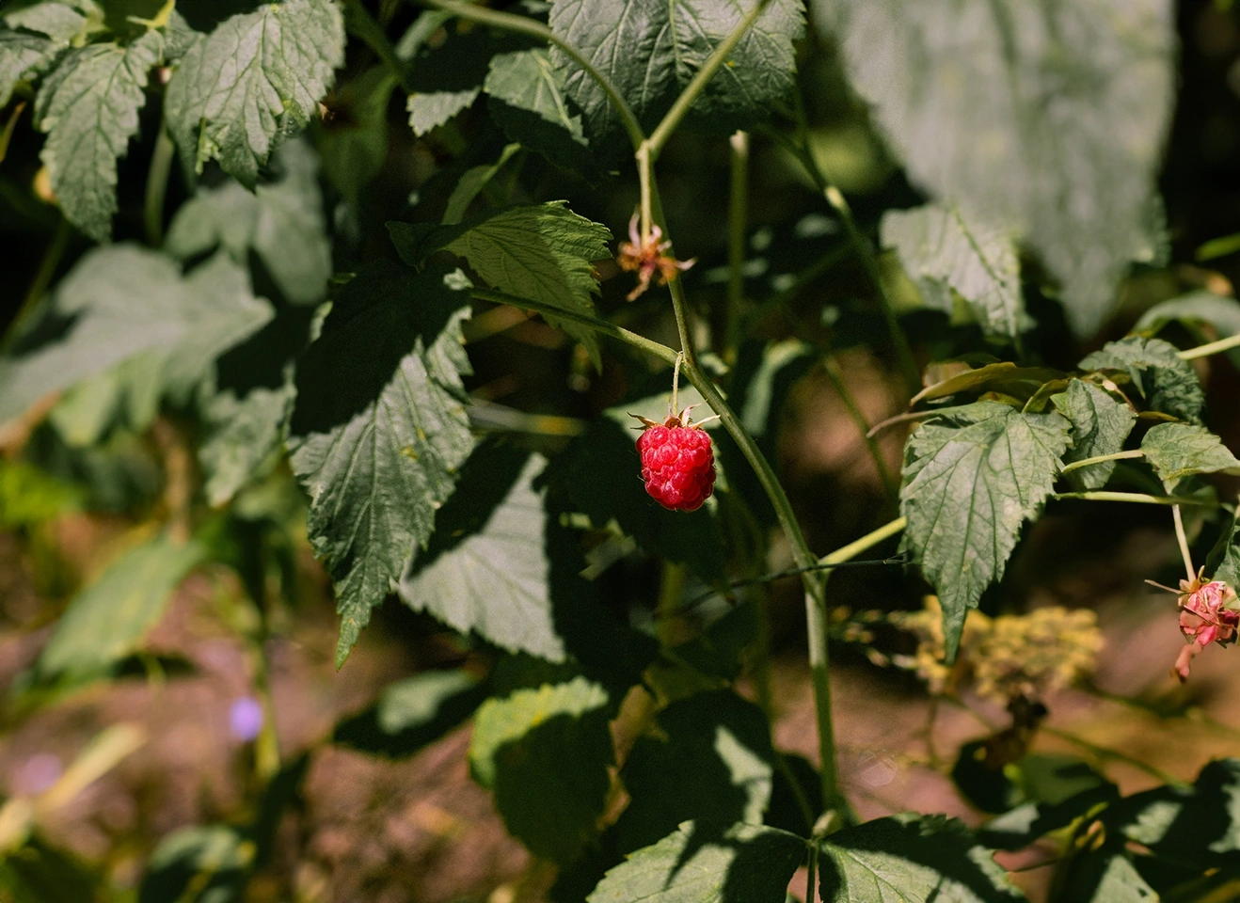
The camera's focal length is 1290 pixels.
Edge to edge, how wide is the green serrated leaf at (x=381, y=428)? 3.5 cm
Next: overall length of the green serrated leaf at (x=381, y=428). 7.7 cm
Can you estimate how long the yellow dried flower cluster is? 5.7 cm
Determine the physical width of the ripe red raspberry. 1.5 cm
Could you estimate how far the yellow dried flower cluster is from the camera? 35.8 cm
